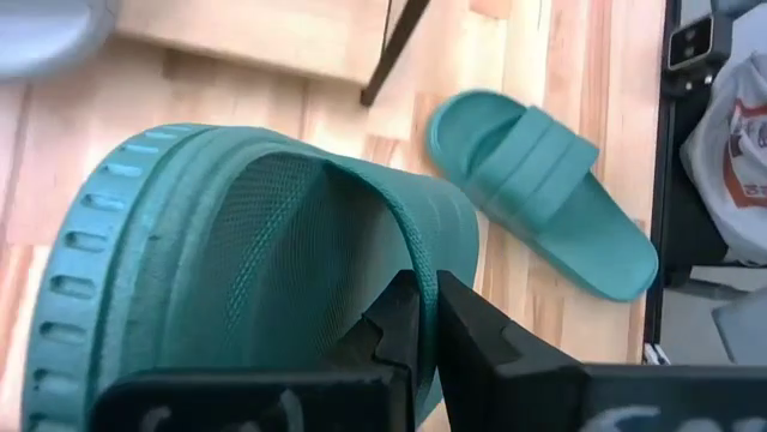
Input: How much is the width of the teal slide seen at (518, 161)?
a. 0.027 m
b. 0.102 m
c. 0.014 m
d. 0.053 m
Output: b
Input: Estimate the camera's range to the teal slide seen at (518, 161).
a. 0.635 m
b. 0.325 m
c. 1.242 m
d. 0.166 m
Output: b
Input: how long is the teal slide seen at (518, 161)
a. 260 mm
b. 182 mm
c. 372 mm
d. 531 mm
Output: a
